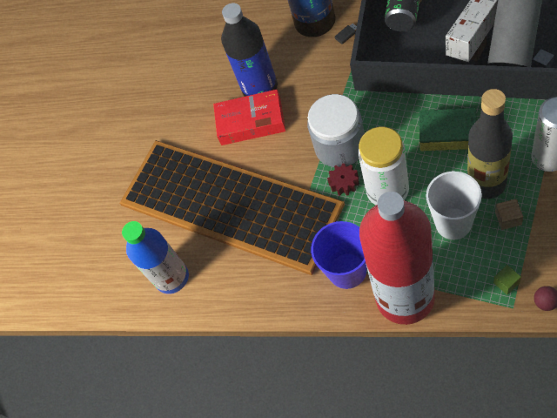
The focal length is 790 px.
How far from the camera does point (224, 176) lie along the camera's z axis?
1316 mm

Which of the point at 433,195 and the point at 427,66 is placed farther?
the point at 427,66

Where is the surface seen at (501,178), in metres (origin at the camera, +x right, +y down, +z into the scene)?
(0.331, -0.045, 1.179)

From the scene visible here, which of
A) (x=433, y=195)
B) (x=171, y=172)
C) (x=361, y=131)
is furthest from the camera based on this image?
(x=171, y=172)

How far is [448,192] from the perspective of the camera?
1191mm

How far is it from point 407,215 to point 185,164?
523mm

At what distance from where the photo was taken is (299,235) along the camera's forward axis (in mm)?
1242

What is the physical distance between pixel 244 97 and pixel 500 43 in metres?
0.428

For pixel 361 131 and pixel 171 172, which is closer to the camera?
pixel 361 131

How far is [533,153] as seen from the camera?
1213 mm

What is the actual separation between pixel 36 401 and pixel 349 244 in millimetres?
1303

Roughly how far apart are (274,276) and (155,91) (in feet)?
1.436

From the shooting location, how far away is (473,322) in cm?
114.6

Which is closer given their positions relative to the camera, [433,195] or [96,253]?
[433,195]

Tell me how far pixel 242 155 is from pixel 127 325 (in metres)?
0.340

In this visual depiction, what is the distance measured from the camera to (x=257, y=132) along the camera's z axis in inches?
52.92

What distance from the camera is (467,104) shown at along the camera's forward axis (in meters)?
1.307

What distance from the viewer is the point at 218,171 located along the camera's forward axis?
1323mm

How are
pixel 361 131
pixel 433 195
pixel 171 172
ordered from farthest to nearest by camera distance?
pixel 171 172, pixel 361 131, pixel 433 195

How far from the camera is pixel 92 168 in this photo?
139.7cm

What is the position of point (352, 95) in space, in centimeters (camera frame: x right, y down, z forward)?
(12.7, -19.4, 135.8)

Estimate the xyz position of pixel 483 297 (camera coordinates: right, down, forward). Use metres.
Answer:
(0.299, 0.129, 1.159)

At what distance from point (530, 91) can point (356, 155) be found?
0.296 metres
